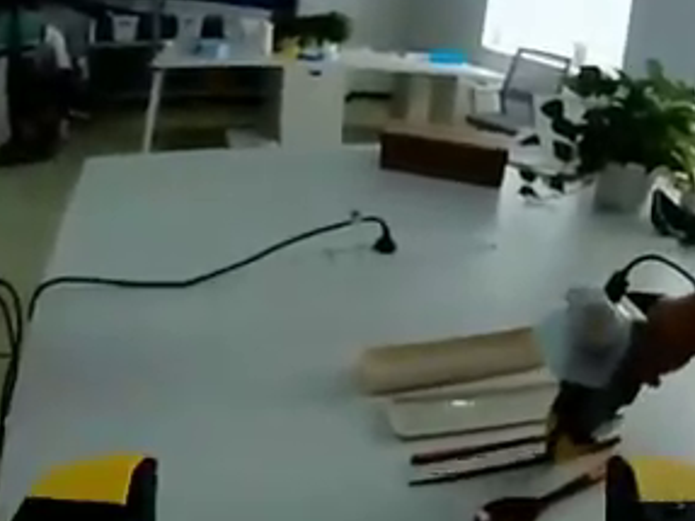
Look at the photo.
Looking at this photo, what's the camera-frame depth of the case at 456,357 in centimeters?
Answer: approx. 57.1 centimetres
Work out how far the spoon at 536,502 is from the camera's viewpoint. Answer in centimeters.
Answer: approx. 39.3 centimetres
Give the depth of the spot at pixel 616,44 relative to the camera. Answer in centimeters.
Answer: approx. 303.0 centimetres
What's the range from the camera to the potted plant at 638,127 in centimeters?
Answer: approx. 99.3 centimetres
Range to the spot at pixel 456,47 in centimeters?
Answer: approx. 490.9 centimetres
